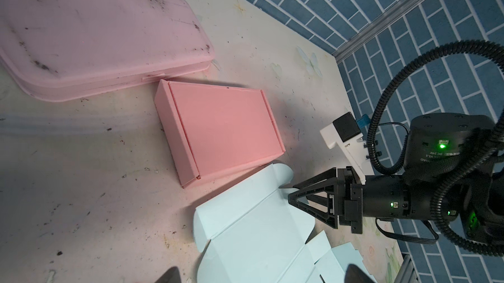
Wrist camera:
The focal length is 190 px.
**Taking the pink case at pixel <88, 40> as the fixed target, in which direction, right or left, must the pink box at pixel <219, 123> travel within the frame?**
Left.

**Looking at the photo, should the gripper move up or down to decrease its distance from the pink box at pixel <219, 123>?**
Up.

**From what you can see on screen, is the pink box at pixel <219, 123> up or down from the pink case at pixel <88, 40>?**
Down.

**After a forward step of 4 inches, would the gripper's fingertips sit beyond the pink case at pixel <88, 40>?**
No.

